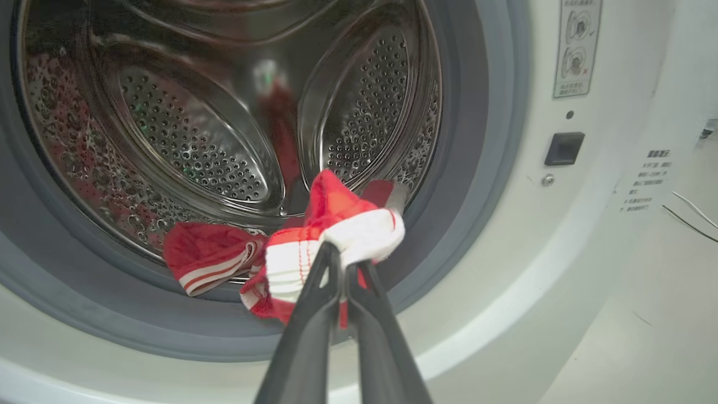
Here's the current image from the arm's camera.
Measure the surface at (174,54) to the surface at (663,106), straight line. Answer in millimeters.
500 millimeters
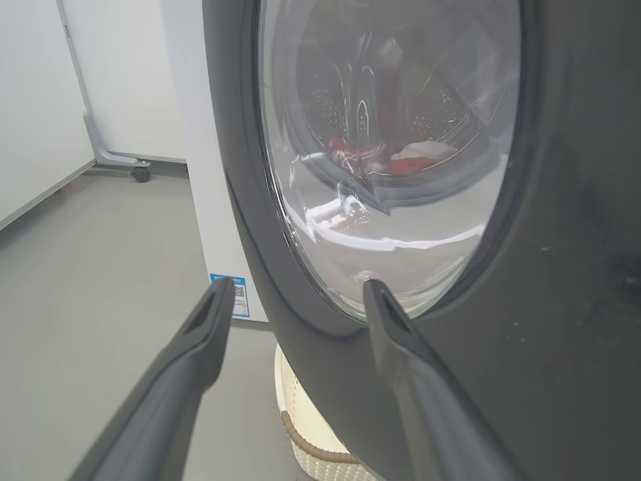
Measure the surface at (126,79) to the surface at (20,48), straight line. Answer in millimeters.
255 millimeters
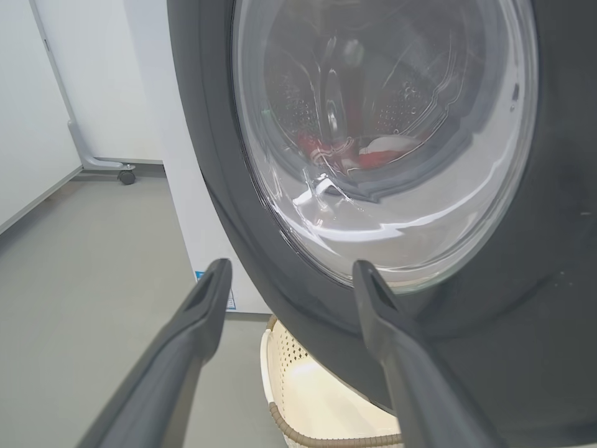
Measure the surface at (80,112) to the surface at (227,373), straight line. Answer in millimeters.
981 millimeters
